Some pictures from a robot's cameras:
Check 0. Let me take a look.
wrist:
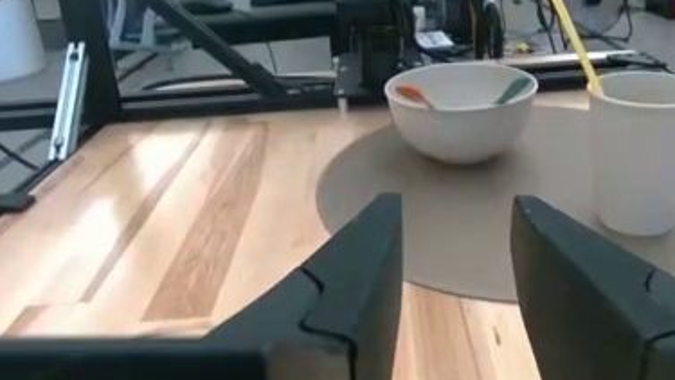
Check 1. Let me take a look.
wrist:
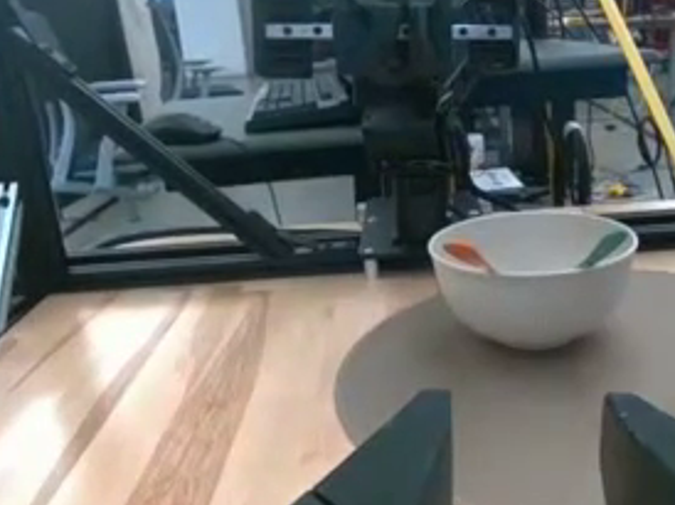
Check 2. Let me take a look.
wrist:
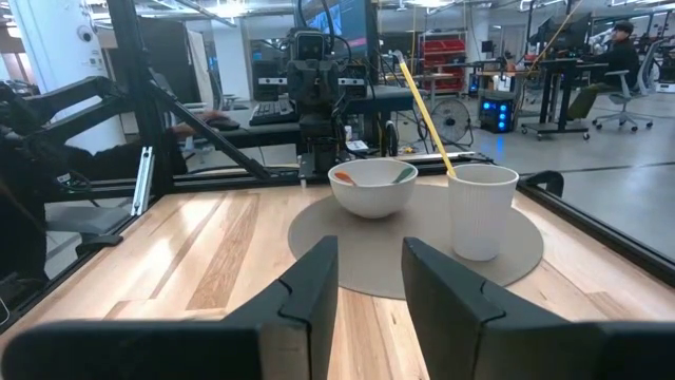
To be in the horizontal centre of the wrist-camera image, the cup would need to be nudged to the left.
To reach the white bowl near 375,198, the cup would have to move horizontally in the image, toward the left.
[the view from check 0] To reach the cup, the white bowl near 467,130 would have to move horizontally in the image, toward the right.
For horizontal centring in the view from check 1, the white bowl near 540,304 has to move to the left.
